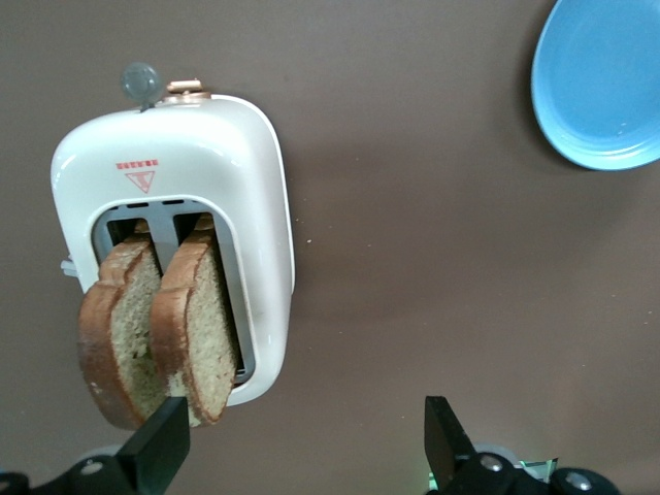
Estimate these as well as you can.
Before approaching the slice located at <193, 345>, the arm must first move 2.7 in left and 0.2 in up.
The along-axis distance from the fingertips to the blue plate located at <596, 57> works out to 9.0 in.
The planar move that aligns the end effector with the blue plate located at <596, 57> is 10.1 in right and 8.9 in up.
Projected onto the approach axis, the distance from the fingertips to the slice located at <193, 345> comes to 2.3 in.
To line the gripper up with the toaster located at <177, 159> in its own frame, it must move 4.3 in up.
With the gripper as reference, the toaster located at <177, 159> sits to the left.
